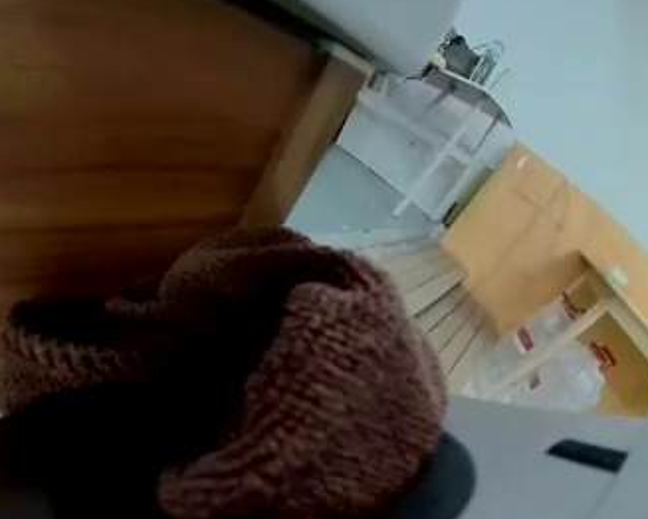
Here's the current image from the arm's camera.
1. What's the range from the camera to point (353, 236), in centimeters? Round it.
127 centimeters, roughly.
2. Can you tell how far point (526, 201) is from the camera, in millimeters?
Its depth is about 1706 millimeters.
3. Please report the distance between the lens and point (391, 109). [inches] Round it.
Somewhere near 78 inches.
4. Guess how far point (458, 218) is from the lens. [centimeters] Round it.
It's 198 centimeters away.
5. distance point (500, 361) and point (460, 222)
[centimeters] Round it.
Somewhere around 89 centimeters.
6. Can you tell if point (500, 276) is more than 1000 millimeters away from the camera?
yes
